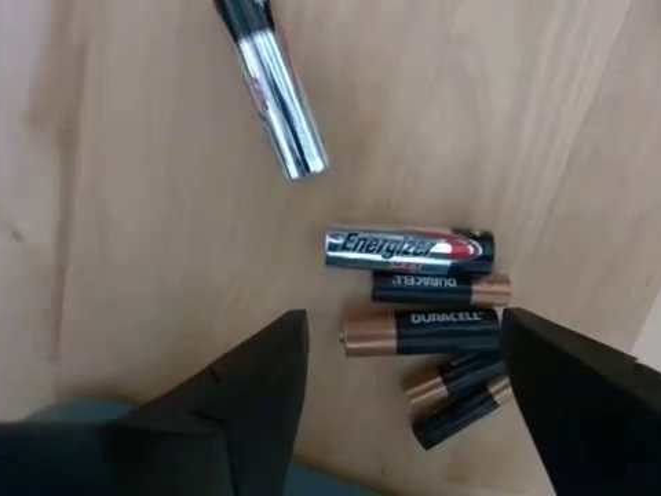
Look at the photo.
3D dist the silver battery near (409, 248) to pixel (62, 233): 0.10m
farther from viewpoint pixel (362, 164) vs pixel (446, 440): Pixel (446, 440)
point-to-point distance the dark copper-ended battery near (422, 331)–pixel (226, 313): 0.06m
